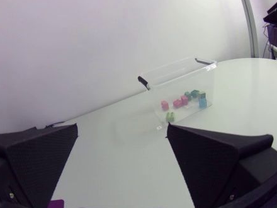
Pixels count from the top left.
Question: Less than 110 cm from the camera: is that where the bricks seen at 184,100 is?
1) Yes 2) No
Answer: 1

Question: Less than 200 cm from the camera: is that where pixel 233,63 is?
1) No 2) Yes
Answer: 2

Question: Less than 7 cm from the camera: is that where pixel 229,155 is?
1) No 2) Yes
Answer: 2

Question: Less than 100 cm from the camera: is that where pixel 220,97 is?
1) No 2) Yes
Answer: 2

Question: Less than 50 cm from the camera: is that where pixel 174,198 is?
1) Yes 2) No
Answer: 1

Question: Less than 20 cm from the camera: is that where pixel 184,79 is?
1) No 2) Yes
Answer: 1

